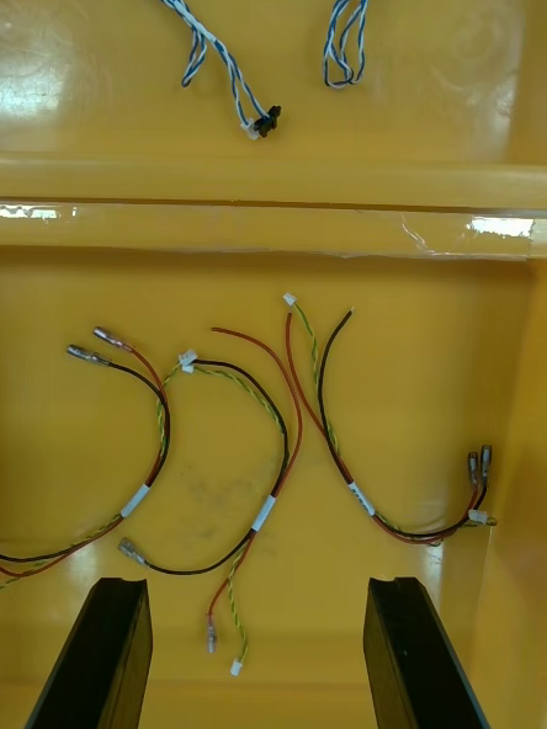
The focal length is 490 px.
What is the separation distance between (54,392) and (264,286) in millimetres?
123

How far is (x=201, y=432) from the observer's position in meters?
0.261

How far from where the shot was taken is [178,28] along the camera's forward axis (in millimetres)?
209

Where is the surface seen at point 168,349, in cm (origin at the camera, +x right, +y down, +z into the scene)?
(-5.4, -0.8, 24.8)

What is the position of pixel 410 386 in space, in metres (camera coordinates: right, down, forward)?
(0.072, 0.011, 0.258)

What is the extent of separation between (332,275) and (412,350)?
58 millimetres

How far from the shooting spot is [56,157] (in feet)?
0.547

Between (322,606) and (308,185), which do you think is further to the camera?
(322,606)

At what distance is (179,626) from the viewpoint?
29.4 centimetres

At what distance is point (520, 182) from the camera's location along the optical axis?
171 mm

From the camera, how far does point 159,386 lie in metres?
0.252

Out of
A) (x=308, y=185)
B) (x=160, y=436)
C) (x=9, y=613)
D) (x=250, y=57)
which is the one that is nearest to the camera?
(x=308, y=185)

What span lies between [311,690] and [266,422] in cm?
18.4

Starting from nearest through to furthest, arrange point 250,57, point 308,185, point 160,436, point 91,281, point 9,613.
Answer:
point 308,185 → point 250,57 → point 91,281 → point 160,436 → point 9,613

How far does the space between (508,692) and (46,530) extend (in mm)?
272

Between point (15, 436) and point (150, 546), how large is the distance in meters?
0.097

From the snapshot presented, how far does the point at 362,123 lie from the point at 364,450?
164mm

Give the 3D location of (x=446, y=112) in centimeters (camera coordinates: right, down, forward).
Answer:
(8.0, -11.6, 22.3)

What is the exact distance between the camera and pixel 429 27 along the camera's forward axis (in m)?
0.213

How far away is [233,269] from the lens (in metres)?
0.238

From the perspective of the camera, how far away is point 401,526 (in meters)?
0.280

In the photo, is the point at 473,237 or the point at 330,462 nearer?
the point at 473,237

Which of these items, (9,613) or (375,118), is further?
(9,613)
